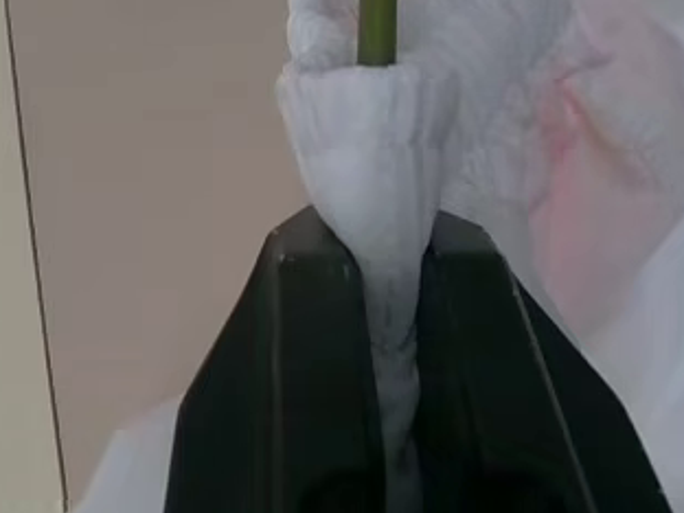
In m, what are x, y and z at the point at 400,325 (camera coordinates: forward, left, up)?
(0.076, -0.005, -0.006)

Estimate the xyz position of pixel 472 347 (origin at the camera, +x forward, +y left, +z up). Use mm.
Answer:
(69, -10, -7)

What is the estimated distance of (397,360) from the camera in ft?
0.250

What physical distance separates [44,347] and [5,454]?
3.7 cm

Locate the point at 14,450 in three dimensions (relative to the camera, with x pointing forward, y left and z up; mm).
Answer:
(289, 110, -65)

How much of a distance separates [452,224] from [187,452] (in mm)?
31

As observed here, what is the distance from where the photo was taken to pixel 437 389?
2.81 inches

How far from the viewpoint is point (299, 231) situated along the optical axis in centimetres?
7.7

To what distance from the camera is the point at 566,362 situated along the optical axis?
7.1 centimetres

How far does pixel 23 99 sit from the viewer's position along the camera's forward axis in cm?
32.8

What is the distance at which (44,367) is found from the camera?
11.56 inches

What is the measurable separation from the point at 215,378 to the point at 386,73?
0.029 metres

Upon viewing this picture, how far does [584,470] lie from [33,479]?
0.255m

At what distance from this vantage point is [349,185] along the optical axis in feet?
0.246

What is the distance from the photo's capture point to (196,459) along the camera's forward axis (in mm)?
63

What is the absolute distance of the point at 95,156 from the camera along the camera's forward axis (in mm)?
310
